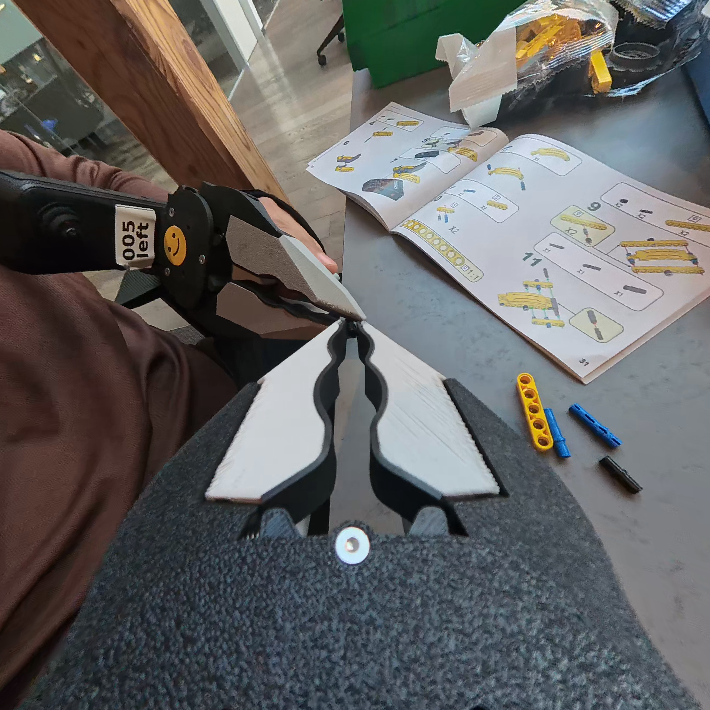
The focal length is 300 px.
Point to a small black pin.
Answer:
(351, 329)

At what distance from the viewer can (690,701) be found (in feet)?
0.131

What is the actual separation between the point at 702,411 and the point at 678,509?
0.150ft

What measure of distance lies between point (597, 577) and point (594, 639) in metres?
0.013

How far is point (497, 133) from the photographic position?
255mm

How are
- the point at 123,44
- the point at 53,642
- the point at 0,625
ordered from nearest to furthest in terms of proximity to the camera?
the point at 0,625 → the point at 53,642 → the point at 123,44

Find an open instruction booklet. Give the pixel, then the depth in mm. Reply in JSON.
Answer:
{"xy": [538, 238], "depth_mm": 199}

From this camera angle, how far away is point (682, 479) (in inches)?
4.94

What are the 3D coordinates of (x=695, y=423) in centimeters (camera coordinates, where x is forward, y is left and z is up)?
(13.2, -15.1, -3.0)

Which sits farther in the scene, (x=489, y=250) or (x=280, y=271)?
(x=489, y=250)

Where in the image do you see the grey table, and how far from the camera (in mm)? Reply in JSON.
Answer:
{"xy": [461, 345], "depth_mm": 189}

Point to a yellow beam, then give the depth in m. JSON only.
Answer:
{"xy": [534, 416], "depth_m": 0.150}

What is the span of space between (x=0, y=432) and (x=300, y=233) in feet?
0.758

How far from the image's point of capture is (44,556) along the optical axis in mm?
180

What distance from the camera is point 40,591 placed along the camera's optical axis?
0.182 metres

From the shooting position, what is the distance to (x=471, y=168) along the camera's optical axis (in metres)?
0.256

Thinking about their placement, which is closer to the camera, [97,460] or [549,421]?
[549,421]

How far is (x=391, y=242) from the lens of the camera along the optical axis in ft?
0.833

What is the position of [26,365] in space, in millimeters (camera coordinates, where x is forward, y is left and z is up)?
(202, 222, -7)

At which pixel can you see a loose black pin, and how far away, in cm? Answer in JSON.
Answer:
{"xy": [620, 474], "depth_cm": 13.0}

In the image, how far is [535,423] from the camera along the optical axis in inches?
6.04

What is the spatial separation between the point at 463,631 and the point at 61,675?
2.21 inches
